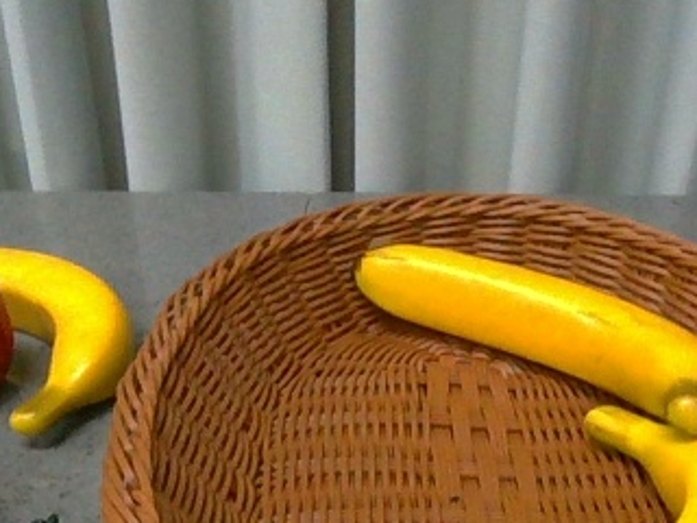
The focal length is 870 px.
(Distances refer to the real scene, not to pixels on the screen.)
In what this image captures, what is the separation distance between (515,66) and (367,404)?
36.0 cm

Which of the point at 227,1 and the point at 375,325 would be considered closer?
the point at 375,325

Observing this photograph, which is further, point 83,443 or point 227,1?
point 227,1

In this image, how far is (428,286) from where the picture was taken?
417mm

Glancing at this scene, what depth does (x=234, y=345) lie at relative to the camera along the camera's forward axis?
0.377m

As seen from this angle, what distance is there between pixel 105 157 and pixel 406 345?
1.196 ft

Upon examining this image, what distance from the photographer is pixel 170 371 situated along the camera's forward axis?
318 millimetres

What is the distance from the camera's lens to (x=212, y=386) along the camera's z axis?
349 millimetres

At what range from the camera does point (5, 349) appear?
40.7 cm

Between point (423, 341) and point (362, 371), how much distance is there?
4.1 centimetres

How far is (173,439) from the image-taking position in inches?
11.82

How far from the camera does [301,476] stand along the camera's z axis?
337mm

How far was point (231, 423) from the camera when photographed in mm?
349

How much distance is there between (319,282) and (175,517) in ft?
0.597

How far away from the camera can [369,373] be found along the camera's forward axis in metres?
0.407

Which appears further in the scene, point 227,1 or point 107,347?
point 227,1

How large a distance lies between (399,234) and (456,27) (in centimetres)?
26.0

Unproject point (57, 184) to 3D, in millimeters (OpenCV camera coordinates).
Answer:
(-225, -59, 673)

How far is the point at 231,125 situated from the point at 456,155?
0.583 ft

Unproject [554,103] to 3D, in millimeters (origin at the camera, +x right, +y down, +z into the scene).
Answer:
(151, -115, 658)

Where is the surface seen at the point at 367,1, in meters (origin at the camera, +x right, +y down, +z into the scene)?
(0.012, -0.179, 0.621)

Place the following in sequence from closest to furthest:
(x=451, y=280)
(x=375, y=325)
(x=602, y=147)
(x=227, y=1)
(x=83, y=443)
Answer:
(x=83, y=443)
(x=451, y=280)
(x=375, y=325)
(x=227, y=1)
(x=602, y=147)

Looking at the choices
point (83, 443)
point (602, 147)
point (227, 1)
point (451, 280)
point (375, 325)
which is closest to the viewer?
point (83, 443)
